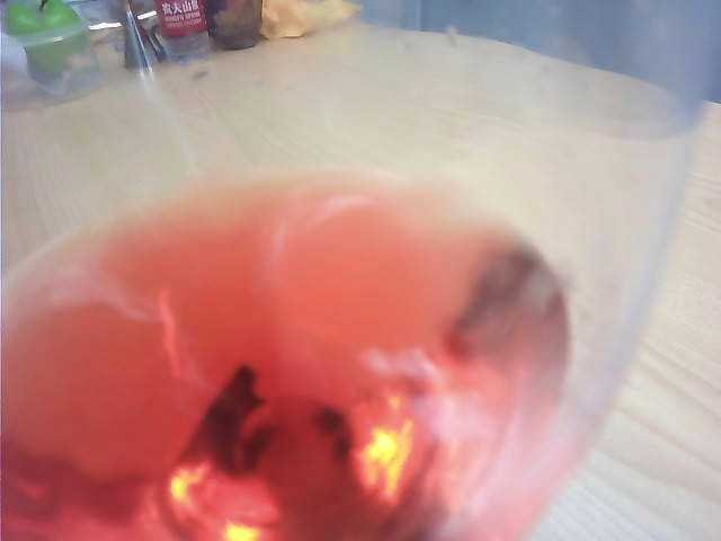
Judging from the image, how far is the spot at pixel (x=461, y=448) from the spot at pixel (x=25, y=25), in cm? 73.4 cm
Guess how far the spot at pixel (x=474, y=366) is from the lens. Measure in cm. 22.2 cm
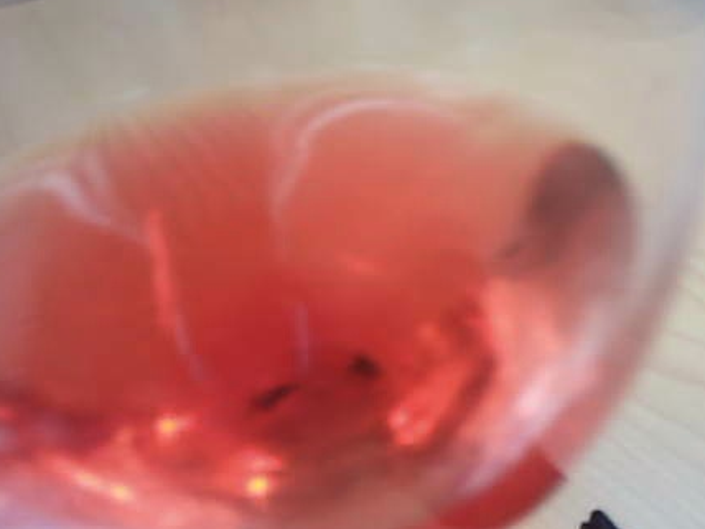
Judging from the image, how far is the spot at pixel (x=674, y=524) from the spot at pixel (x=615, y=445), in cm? 2.7 cm
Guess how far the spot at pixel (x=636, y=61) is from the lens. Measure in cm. 41.5 cm
